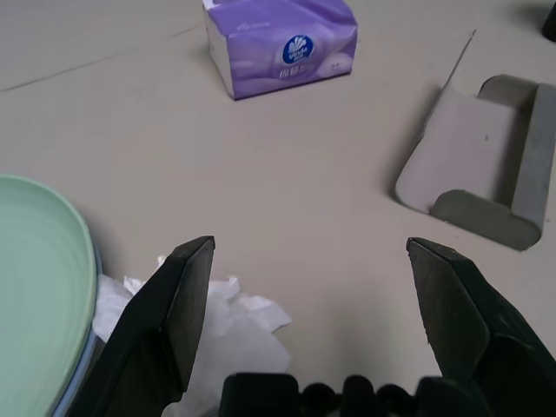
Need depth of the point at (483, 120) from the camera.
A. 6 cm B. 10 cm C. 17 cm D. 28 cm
D
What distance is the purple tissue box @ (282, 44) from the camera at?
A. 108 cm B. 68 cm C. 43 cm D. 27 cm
D
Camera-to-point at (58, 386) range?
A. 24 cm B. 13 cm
B
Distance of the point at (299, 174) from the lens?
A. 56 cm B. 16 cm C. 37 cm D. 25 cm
D
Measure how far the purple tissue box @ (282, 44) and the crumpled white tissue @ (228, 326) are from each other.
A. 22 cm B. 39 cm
A
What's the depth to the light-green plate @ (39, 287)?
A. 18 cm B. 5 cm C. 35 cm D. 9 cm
A
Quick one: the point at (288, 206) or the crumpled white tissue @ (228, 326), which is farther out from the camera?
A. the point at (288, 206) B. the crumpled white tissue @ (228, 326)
A
